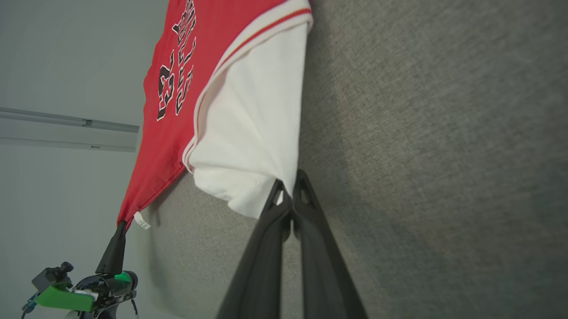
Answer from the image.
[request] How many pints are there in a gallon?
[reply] Eight pints
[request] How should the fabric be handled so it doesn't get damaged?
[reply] Grip it gently and move it slowly so the cloth isn't stretched or snagged.
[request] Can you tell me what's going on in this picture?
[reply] A gripper in the foreground pinches the white part of a red and white garment on a grey surface, while another robotic gripper with green parts holds the garment's far end.
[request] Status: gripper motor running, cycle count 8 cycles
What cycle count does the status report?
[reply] The status reports a cycle count of 8 cycles.
[request] I need to know: is the white sleeve seen at (252, 133) over 30 cm from the camera? True or false?
[reply] False
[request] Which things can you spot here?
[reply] I can see a red and white garment with dark lettering, dark gripper jaws, another gripper with green parts, and a grey surface.
[request] What's the camera depth reading for pixel (279, 110)?
[reply] 10.7 cm
[request] Figure out whether pixel (396, 242) or pixel (500, 12) is nearer the camera.
[reply] Pixel (500, 12)
